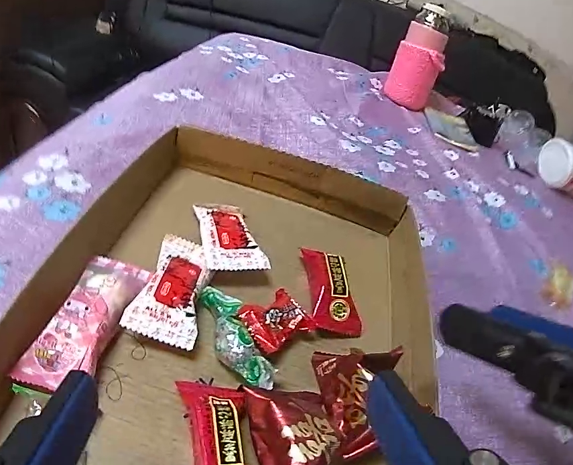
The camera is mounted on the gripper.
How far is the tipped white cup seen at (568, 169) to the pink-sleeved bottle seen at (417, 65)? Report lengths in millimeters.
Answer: about 310mm
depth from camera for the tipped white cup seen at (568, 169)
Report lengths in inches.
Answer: about 22.7in
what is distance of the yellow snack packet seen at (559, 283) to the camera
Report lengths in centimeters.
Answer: about 37.9cm
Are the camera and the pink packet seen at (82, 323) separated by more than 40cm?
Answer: no
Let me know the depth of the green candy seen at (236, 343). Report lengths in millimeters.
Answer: about 200mm
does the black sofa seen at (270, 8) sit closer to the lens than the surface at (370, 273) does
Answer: no
